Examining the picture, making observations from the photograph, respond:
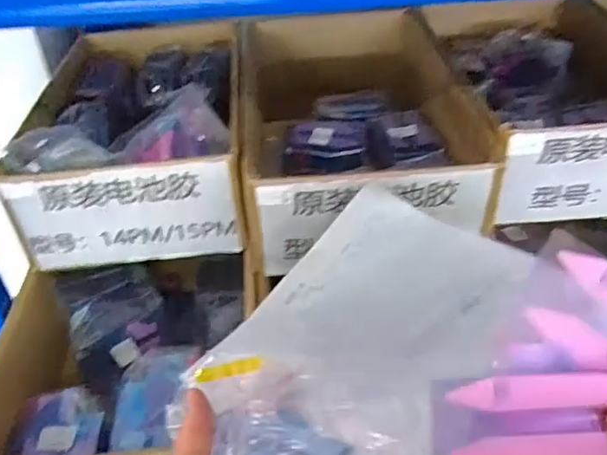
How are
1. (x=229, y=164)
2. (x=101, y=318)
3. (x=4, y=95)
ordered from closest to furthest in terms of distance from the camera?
(x=229, y=164), (x=101, y=318), (x=4, y=95)

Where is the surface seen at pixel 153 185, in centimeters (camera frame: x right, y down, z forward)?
(-13.4, -3.8, 49.1)

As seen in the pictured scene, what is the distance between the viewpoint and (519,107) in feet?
2.12

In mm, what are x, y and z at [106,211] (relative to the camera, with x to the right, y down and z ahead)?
(-180, -15, 503)

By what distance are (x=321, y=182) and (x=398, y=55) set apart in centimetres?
36.5

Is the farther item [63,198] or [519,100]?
[519,100]

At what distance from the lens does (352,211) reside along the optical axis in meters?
0.45

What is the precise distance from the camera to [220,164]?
487 millimetres

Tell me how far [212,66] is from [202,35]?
7.0 cm

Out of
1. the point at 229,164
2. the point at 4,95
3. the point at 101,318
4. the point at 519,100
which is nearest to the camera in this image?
the point at 229,164

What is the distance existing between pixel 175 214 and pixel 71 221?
0.10m

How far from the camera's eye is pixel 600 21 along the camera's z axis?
0.73 meters

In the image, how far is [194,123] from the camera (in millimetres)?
592

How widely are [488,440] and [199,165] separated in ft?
1.08

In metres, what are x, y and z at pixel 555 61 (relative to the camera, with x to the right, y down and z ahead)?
(0.312, -0.207, 0.690)

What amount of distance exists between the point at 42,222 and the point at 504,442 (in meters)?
0.43

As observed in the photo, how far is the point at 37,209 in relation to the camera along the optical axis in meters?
0.49

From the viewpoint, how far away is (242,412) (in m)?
0.28

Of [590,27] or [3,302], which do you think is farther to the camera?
[590,27]

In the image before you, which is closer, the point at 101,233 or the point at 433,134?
the point at 101,233

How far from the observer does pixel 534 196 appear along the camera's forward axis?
55.0 centimetres

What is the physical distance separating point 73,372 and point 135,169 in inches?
9.73

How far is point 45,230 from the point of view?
0.51m
